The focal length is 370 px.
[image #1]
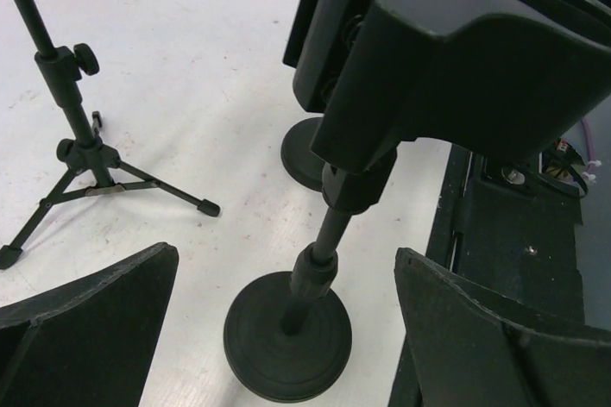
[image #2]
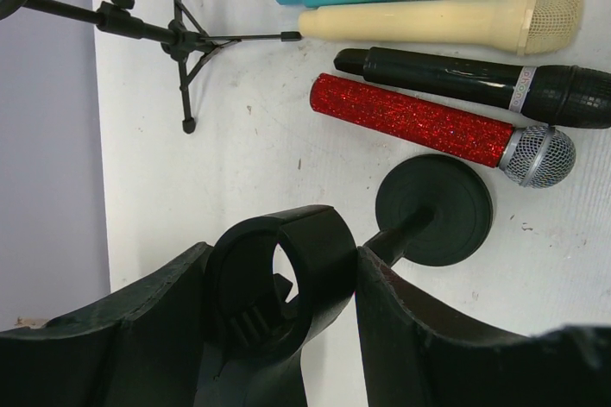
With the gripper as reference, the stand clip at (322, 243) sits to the right.
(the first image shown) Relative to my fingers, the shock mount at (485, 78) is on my right.
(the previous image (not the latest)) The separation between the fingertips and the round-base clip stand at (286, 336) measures eighteen centimetres.
